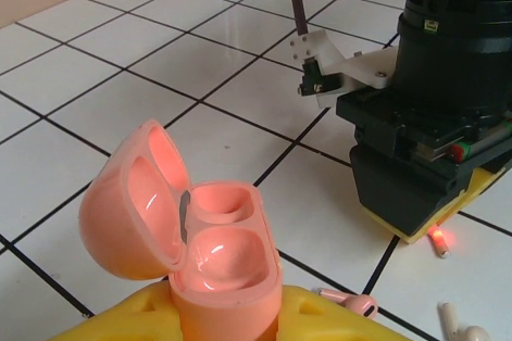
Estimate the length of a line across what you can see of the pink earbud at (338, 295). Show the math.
True span: about 3.3 cm
Edge pixels: (318, 288), (376, 309)
Apparent span = sqrt((376 - 318)^2 + (309 - 288)^2) = 62 px
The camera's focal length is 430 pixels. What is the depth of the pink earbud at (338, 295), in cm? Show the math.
Depth = focal length * true span / apparent span = 430 * 3.3 / 62 = 22.9 cm
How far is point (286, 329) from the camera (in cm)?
7.0
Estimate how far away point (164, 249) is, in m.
0.077
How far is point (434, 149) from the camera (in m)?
0.192
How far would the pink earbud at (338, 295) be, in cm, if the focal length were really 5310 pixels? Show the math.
Depth = focal length * true span / apparent span = 5310 * 3.3 / 62 = 282.6 cm
